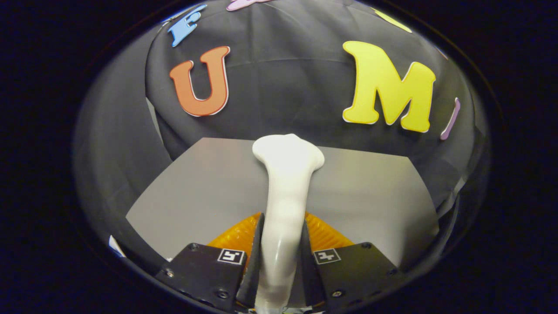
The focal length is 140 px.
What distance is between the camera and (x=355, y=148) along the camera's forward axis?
1.426 feet

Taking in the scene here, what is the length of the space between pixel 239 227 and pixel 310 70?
1.339ft

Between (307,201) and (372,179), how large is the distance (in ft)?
0.339

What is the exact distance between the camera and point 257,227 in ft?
0.345

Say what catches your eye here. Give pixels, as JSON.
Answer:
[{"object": "steamer", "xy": [283, 192]}]

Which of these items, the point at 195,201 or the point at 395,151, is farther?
the point at 395,151

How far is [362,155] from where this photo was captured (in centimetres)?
21.4

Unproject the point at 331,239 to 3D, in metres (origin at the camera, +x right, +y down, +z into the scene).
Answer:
(0.035, 0.066, 0.080)

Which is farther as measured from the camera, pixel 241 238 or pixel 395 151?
pixel 395 151

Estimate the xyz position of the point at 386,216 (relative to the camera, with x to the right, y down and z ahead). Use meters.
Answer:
(0.118, 0.075, 0.113)

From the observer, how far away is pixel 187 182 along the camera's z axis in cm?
17.0

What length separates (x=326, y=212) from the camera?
0.134m

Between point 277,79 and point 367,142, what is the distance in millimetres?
363

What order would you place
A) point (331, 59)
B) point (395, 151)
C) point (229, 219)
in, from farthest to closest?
point (395, 151) → point (331, 59) → point (229, 219)

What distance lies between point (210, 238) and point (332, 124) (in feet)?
1.391

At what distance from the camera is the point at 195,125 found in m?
0.454

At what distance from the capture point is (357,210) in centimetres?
13.0

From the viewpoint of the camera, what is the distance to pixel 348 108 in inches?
13.81
